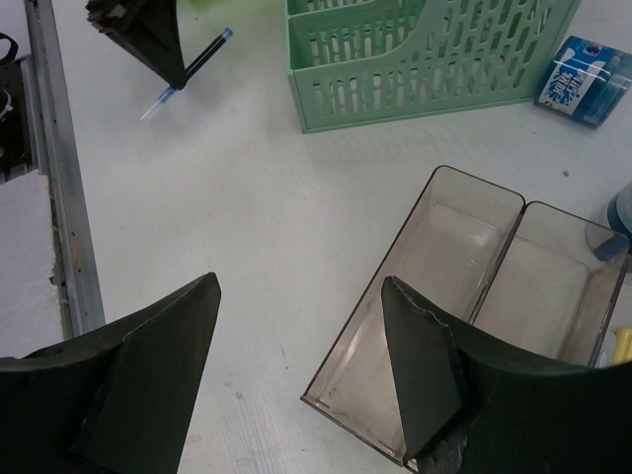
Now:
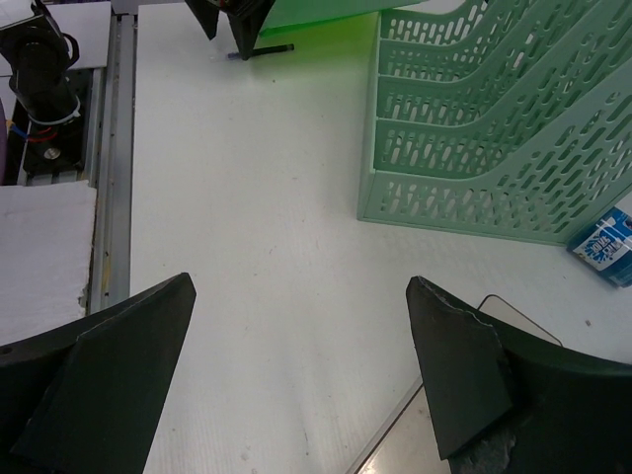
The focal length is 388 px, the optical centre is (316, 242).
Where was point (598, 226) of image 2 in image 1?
[557, 62]
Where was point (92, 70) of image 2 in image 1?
[18, 62]
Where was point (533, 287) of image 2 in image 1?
[501, 152]
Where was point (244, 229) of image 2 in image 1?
[192, 174]
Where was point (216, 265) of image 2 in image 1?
[171, 214]
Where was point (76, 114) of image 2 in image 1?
[9, 108]
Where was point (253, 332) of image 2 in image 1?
[216, 268]
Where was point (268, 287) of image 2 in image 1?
[224, 223]
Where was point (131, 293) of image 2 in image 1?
[97, 261]
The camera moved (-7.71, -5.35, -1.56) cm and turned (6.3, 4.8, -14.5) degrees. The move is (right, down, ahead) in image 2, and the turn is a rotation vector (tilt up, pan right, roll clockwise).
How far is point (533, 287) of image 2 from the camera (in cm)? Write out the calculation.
Match in image 1: (501, 152)
Lens distortion: small
Corrected for the turn = (501, 152) rotated by (-6.3, -4.8, 14.5) degrees = (471, 240)
Shift in x = 471 - 533 = -62 px
Pixels from centre = 471 - 316 = 155 px
Depth = (focal length * move right - pixels from centre * move ahead) / shift = (388 * (-7.71) - 155 * (-1.56)) / (-62) = (-2991.48 - (-241.8)) / (-62) = -2749.68 / (-62) = 44.3 cm
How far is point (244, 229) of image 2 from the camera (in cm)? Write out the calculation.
Match in image 1: (192, 174)
Lens distortion: small
Corrected for the turn = (192, 174) rotated by (-6.3, -4.8, 14.5) degrees = (174, 182)
Shift in x = 174 - 244 = -70 px
Pixels from centre = 174 - 316 = -142 px
Depth = (focal length * move right - pixels from centre * move ahead) / shift = (388 * (-7.71) - (-142) * (-1.56)) / (-70) = (-2991.48 - 221.52) / (-70) = -3213 / (-70) = 45.9 cm
